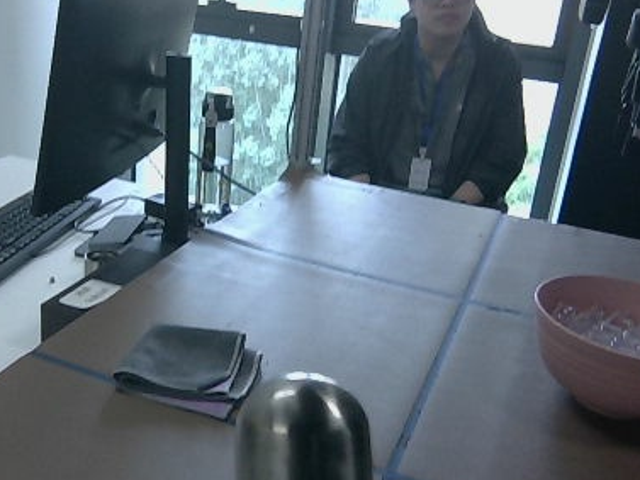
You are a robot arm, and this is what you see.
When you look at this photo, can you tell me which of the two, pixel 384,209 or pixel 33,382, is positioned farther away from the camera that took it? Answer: pixel 384,209
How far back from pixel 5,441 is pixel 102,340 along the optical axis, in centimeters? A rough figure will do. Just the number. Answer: 18
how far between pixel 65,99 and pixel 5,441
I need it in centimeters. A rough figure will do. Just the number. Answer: 47
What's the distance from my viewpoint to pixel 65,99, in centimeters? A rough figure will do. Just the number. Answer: 98
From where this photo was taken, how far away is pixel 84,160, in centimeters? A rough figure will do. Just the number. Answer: 106
